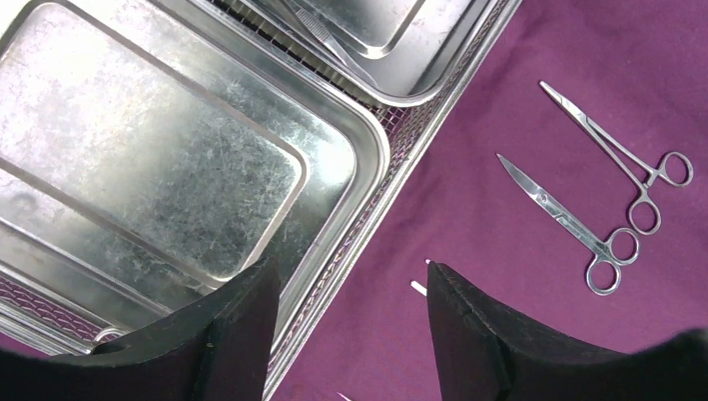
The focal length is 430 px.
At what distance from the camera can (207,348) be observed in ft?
0.26

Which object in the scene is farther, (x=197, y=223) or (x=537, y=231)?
(x=537, y=231)

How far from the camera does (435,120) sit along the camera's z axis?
0.22 m

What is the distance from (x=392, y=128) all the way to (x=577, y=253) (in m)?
0.18

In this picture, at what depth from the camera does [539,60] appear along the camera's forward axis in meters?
0.30

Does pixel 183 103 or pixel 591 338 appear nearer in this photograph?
pixel 183 103

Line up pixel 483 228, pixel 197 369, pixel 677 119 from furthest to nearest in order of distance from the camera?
pixel 677 119, pixel 483 228, pixel 197 369

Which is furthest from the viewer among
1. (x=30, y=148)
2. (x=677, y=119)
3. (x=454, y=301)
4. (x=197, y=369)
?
(x=677, y=119)

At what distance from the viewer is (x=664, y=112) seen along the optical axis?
316 mm

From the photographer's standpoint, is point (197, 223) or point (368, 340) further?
point (368, 340)

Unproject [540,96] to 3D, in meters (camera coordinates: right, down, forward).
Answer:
(0.129, -0.071, 0.297)

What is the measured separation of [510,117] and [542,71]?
40 millimetres

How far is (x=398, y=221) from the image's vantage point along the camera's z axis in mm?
280

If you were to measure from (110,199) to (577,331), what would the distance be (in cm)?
32.0

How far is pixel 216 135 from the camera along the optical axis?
0.833 ft

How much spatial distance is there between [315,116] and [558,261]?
197 millimetres

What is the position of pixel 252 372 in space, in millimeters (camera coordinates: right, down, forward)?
(-26, 44, 109)

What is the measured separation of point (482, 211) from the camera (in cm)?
29.0

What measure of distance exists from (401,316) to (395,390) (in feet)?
0.16

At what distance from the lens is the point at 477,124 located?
28.9 centimetres

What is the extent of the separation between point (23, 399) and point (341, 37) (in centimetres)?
25.6

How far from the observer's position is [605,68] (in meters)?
0.31

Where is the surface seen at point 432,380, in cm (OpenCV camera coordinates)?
(5.3, 12.1, 28.5)
